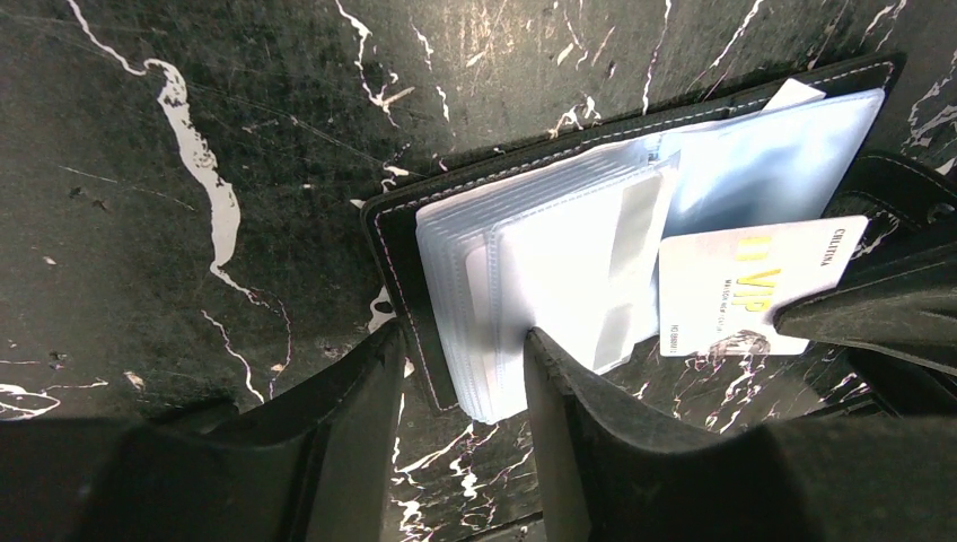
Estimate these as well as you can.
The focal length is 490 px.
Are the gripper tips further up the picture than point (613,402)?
yes

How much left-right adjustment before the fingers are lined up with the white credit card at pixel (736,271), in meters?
0.090 meters right

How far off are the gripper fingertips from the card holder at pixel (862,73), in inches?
5.4 inches

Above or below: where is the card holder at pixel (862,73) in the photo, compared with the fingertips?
above

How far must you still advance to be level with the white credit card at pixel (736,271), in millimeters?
21 millimeters

